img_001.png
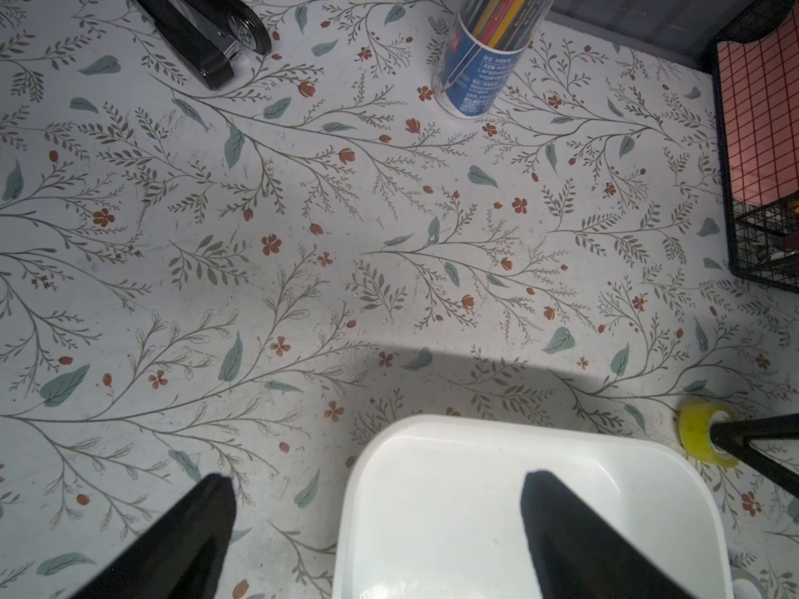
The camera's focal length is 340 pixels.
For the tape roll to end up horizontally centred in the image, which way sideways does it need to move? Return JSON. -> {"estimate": "left"}
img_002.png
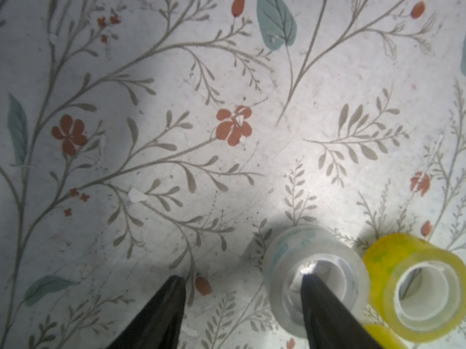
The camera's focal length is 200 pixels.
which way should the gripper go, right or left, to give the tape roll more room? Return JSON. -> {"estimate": "left"}
